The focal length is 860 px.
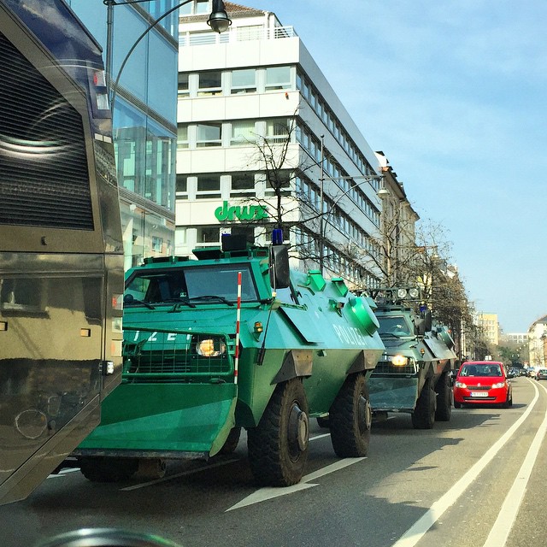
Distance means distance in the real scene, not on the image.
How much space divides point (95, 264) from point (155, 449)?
3.23 meters

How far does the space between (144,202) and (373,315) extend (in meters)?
11.9

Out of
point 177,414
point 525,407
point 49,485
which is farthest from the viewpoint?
point 525,407

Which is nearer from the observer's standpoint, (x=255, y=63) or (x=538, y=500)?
(x=538, y=500)

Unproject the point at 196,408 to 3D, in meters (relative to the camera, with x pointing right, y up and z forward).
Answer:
(-0.64, -1.12, 7.10)

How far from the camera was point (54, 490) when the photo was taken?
26.8 feet

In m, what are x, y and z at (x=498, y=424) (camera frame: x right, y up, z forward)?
(4.80, -3.21, 18.30)

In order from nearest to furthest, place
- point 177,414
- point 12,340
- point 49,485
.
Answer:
point 12,340, point 177,414, point 49,485

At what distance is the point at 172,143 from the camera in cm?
2578

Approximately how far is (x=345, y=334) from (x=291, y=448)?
10.4 ft

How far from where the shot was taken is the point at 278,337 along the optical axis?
8.17m

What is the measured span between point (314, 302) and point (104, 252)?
6452 mm

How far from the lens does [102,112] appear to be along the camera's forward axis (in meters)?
4.38

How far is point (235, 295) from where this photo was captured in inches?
347

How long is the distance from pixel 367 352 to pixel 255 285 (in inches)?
142

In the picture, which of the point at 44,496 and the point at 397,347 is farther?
the point at 397,347

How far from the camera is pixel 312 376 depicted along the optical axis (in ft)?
30.7

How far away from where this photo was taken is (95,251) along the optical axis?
4102 mm

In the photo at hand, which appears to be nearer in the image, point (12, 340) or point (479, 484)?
point (12, 340)

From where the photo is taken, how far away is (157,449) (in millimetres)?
6949

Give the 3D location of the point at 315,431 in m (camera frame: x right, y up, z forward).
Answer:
(0.81, -3.01, 16.39)

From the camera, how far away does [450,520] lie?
6719 millimetres

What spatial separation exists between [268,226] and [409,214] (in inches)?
1113
